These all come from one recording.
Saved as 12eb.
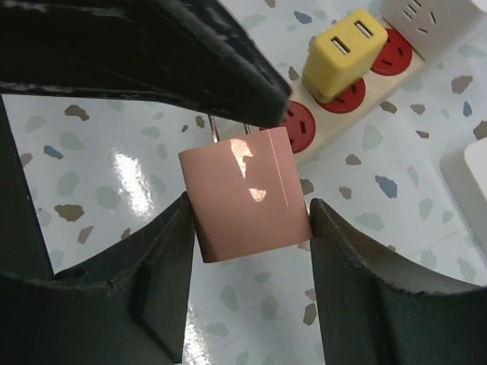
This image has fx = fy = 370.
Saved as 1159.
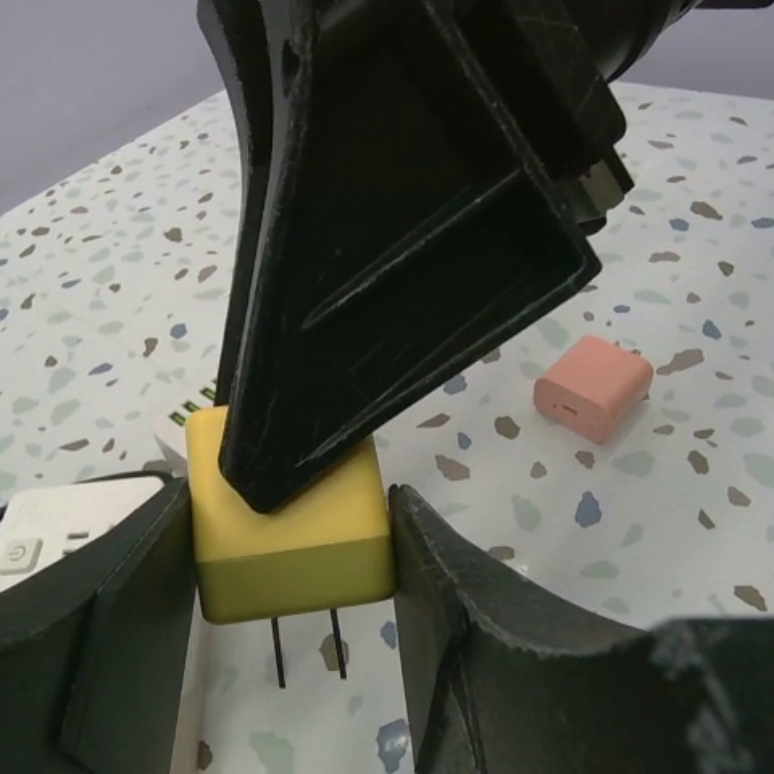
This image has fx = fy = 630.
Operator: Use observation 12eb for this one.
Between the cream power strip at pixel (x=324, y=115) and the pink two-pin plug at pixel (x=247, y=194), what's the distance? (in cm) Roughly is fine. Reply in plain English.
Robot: The straight-line distance between the cream power strip at pixel (x=324, y=115) and the pink two-pin plug at pixel (x=247, y=194) is 13 cm.
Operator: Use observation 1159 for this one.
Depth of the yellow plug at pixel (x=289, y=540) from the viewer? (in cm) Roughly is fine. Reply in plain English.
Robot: The yellow plug at pixel (x=289, y=540) appears at a camera distance of 12 cm.
